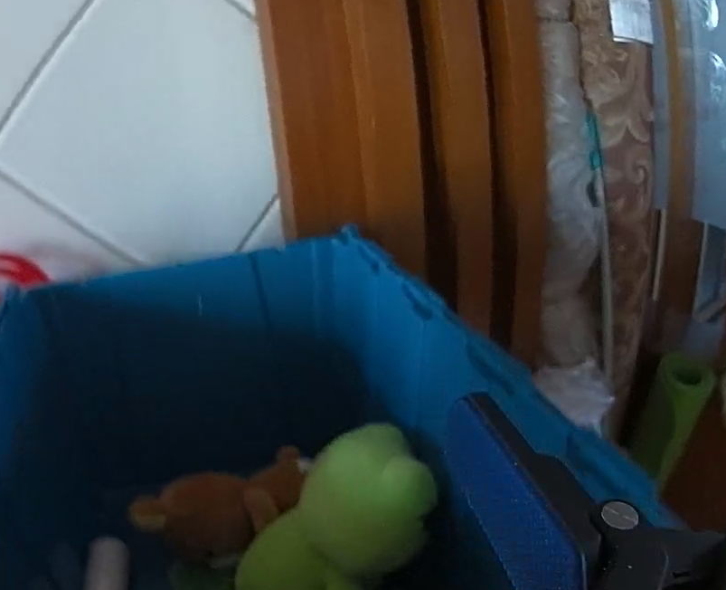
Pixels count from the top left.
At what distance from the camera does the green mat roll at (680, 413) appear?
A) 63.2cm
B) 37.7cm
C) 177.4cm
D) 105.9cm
D)
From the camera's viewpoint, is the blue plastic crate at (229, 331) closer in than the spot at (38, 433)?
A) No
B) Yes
A)
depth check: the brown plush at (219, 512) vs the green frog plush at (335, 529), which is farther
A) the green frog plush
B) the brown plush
B)
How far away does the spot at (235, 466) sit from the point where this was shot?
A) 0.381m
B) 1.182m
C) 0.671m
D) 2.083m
C)
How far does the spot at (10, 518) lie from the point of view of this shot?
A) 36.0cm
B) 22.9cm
A)
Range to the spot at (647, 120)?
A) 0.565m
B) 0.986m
B)
